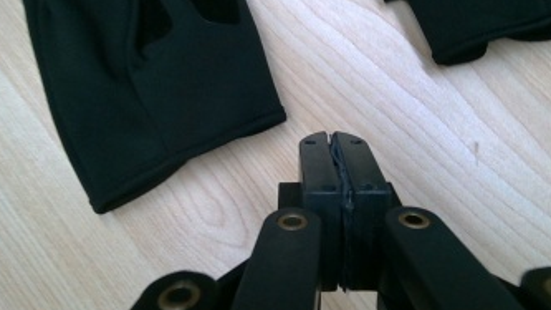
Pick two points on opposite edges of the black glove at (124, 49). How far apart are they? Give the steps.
Actual size ≈ 9.4 cm
Edge pixels: (43, 77), (247, 8)
Size in the image = √((247 − 43)² + (77 − 8)²) = 215 px
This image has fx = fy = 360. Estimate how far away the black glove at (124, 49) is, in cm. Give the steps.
Depth = focal length × actual size ÷ size in the image = 360 × 9.4 ÷ 215 = 15.7 cm
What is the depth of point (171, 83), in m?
0.15
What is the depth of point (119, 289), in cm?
15.1
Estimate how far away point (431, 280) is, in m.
0.05
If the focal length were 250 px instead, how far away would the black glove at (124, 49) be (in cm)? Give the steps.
Depth = focal length × actual size ÷ size in the image = 250 × 9.4 ÷ 215 = 10.9 cm
